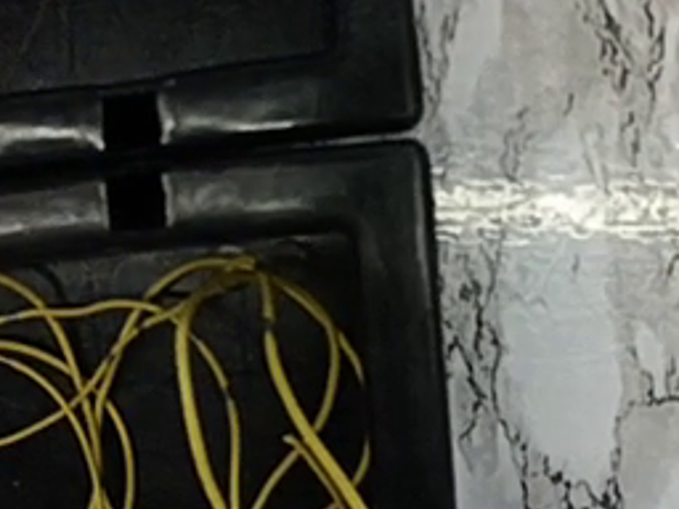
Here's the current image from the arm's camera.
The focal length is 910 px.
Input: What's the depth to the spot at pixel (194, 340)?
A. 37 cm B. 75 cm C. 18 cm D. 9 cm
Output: C. 18 cm
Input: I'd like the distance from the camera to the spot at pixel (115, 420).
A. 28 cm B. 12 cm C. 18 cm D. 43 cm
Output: C. 18 cm
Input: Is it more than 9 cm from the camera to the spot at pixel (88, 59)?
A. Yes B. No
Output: A. Yes
